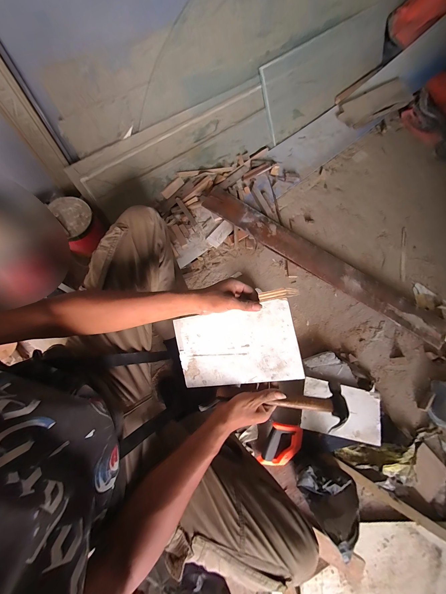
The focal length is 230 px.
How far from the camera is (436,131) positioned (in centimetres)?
124.6

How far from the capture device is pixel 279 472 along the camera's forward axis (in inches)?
26.78

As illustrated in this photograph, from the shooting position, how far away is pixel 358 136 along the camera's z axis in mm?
1183

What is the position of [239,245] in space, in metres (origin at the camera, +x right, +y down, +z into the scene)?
(0.069, -0.216, 0.947)

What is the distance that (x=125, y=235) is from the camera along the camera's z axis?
0.500 meters

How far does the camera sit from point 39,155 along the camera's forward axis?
67.8 centimetres

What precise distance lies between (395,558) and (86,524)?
911 mm

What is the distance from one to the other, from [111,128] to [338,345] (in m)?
1.081

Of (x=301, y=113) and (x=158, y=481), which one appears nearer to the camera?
(x=158, y=481)

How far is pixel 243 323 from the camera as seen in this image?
0.440 m

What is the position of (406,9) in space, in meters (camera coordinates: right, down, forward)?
(1.001, -1.576, 1.238)

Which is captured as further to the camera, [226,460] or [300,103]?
[300,103]

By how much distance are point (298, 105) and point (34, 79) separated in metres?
1.072

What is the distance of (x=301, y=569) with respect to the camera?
0.404m

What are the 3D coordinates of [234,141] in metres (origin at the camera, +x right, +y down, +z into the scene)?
(0.053, -0.692, 1.006)

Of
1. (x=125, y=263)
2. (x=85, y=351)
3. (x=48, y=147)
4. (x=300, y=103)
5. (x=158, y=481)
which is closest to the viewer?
(x=158, y=481)

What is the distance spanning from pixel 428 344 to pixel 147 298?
3.387 feet

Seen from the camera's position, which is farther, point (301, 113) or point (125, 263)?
point (301, 113)

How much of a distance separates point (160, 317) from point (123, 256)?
173 millimetres

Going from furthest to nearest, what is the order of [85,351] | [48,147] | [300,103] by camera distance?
1. [300,103]
2. [48,147]
3. [85,351]

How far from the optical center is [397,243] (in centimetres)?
101.4

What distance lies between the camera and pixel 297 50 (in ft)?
3.239

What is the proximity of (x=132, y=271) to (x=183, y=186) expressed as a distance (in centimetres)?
57.8
